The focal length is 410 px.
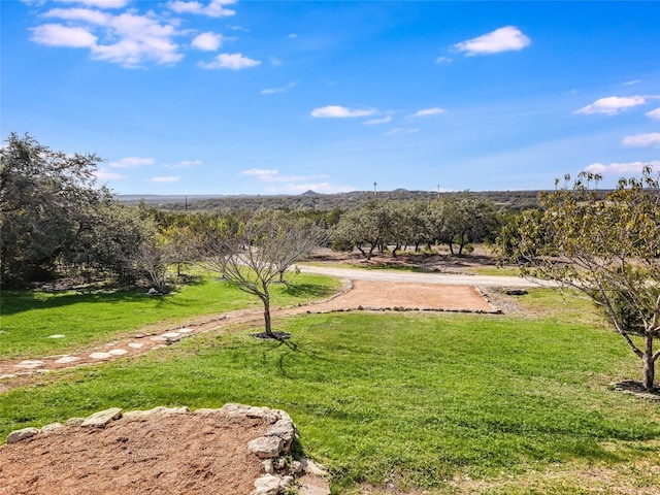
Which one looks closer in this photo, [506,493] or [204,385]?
[506,493]

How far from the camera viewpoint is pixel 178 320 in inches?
680

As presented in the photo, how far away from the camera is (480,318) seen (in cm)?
1859

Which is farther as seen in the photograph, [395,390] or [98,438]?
[395,390]

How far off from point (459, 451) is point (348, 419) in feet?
6.86

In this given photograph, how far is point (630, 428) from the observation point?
8.00 metres

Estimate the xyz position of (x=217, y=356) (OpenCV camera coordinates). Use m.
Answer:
(-3.18, 3.07, 11.52)

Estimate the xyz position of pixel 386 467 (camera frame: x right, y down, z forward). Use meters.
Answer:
(0.88, 3.46, 6.42)

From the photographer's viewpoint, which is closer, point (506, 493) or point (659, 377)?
point (506, 493)

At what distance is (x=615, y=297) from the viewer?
14.2 metres

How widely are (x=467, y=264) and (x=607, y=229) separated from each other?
28.4 metres

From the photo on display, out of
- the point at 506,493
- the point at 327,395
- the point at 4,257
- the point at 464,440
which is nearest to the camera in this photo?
the point at 506,493

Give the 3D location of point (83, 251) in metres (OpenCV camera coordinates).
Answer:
(-15.00, 0.22, 24.83)

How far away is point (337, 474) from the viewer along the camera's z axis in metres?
6.23

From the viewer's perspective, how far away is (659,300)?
9.39 meters

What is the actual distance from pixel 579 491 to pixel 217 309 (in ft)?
54.5

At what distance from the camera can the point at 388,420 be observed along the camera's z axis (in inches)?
312

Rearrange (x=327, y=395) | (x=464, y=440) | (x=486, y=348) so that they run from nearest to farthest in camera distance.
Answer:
1. (x=464, y=440)
2. (x=327, y=395)
3. (x=486, y=348)

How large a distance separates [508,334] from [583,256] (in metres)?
5.70

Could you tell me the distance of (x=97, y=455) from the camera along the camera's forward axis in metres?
6.11

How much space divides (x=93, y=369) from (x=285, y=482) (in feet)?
23.8

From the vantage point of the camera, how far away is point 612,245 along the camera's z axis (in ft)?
33.7

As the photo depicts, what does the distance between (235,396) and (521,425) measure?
5775mm
